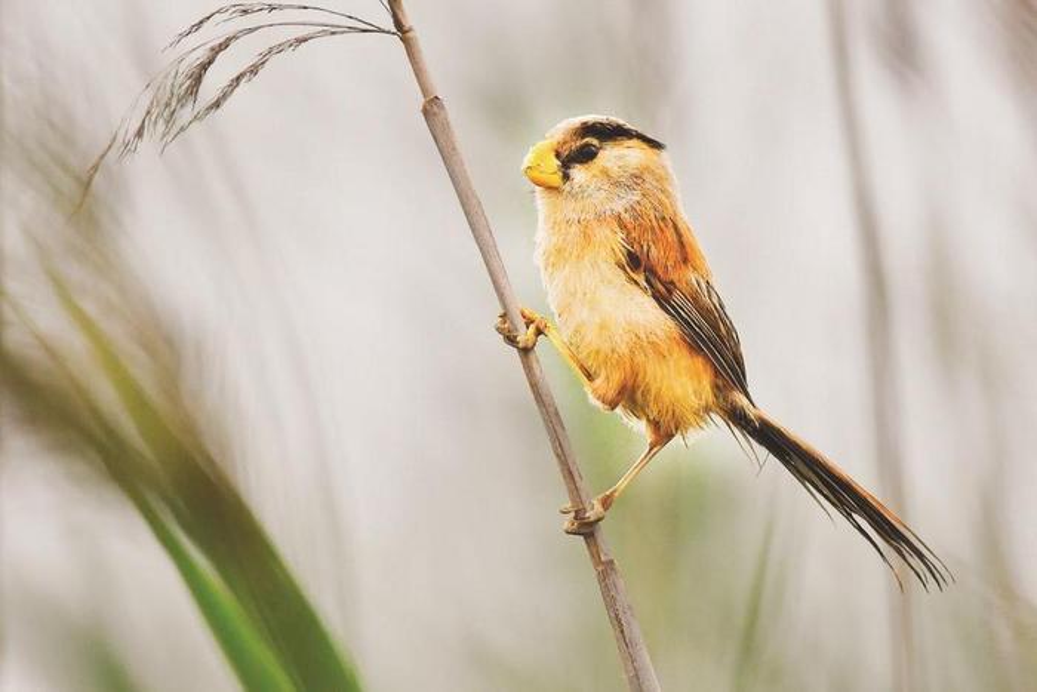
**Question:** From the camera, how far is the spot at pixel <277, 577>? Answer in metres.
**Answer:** 0.388 metres

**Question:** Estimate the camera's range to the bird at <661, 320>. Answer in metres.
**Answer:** 0.577 metres

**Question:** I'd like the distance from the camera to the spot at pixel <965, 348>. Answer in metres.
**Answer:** 0.684 metres

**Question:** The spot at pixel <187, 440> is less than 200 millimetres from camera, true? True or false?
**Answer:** false

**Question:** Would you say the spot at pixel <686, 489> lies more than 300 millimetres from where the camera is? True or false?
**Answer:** true

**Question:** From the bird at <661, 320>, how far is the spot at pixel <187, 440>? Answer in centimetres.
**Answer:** 22.4 centimetres

